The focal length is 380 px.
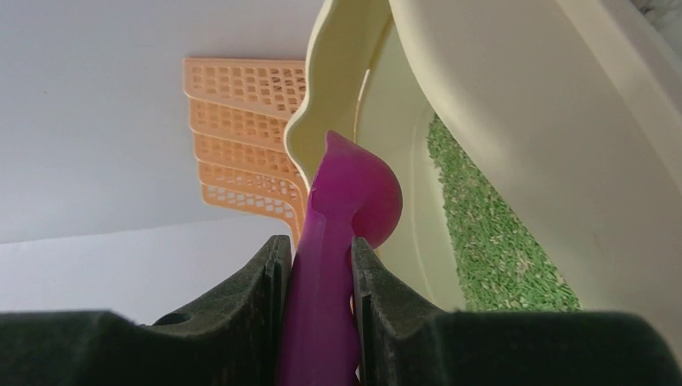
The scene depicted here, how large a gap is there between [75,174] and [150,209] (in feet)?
0.739

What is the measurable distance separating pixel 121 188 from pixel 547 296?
0.915 m

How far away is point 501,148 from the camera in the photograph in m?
0.131

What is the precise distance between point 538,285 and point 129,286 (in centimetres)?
104.2

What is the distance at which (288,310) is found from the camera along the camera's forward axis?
0.371ft

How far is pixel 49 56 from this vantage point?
0.564m

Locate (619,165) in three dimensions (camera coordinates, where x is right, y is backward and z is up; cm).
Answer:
(9.2, -12.6, 0.9)

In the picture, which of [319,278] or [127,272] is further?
[127,272]

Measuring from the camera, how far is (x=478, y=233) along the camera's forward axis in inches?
13.51

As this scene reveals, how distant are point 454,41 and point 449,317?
13.8 centimetres

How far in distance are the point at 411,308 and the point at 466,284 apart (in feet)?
0.984

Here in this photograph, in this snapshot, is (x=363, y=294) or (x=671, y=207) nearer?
(x=363, y=294)

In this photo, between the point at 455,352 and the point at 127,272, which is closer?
the point at 455,352

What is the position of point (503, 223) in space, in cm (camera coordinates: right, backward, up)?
(13.2, -31.4, -2.5)

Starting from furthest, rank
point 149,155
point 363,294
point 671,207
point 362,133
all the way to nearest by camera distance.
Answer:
point 149,155 > point 362,133 > point 671,207 > point 363,294

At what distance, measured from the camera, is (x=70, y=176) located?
813 mm

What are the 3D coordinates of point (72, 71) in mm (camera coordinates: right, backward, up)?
(-424, -594, 193)

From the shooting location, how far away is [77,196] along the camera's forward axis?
34.72 inches

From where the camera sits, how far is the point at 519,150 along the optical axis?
0.129 meters

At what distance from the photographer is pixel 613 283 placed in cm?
11.6

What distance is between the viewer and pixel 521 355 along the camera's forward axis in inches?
1.26

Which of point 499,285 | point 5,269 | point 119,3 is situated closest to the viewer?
point 499,285

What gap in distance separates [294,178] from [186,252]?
54.2cm
